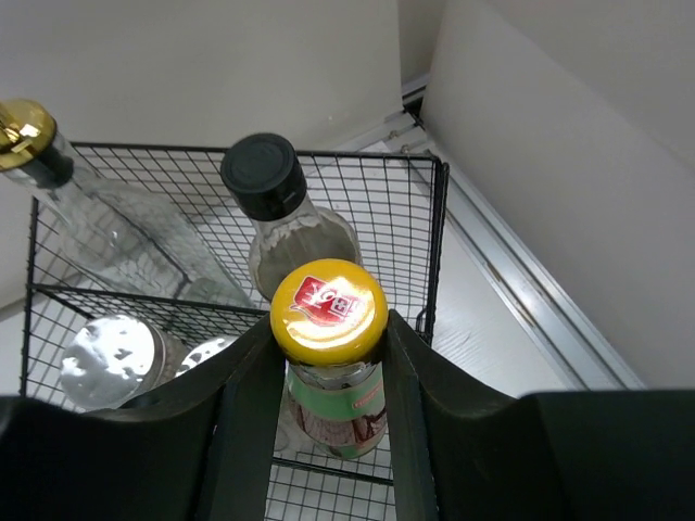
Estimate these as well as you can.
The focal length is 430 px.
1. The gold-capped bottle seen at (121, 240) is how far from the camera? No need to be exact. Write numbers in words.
nine inches
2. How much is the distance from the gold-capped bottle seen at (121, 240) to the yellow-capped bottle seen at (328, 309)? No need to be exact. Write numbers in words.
six inches
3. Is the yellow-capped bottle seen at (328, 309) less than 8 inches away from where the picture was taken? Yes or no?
yes
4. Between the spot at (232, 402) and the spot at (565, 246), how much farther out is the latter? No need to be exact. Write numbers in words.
thirteen inches
